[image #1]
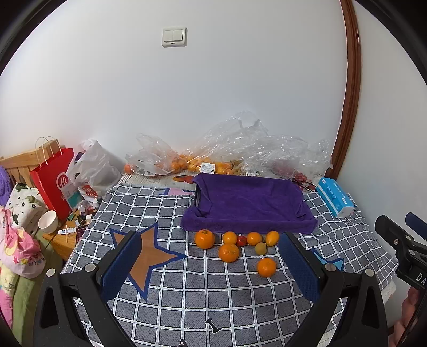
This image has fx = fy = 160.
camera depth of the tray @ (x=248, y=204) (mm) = 467
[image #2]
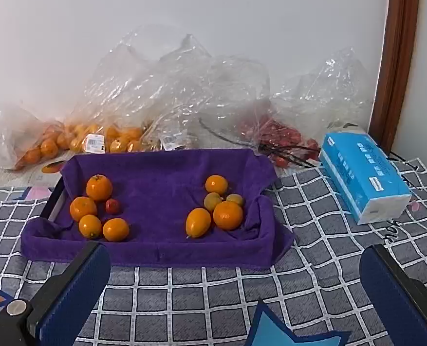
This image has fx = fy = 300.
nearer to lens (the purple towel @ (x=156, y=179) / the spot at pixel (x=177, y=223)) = spot at pixel (x=177, y=223)
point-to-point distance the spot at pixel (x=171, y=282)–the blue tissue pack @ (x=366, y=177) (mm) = 297
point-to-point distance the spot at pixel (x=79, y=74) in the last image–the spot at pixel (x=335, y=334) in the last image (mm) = 648
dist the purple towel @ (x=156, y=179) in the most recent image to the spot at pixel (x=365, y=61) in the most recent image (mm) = 521
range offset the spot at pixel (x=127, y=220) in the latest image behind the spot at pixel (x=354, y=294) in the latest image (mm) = 122
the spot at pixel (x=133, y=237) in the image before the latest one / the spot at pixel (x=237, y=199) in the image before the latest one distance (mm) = 410
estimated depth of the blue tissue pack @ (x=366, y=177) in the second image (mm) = 384
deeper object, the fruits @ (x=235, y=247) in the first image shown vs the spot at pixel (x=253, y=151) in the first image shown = spot at pixel (x=253, y=151) in the first image shown
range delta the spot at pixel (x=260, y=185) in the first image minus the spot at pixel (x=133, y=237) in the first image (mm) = 442
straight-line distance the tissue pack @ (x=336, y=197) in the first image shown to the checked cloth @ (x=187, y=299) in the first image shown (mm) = 522
